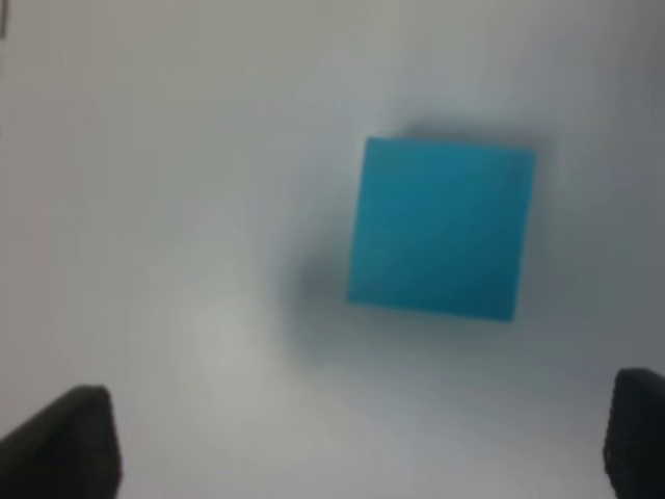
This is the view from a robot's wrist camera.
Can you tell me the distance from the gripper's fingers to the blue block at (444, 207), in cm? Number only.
5.5

